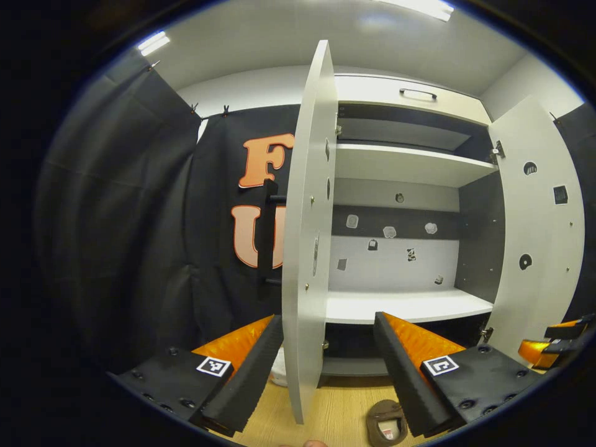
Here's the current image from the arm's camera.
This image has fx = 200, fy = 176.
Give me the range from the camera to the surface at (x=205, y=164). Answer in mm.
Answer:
958 mm
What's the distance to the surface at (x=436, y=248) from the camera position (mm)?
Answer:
614 mm
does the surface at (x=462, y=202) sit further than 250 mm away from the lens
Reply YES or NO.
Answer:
YES
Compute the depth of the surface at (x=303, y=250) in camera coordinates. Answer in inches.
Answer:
7.0 in
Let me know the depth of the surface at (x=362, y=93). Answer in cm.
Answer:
42.5 cm
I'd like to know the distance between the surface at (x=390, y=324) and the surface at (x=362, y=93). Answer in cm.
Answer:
60.0 cm
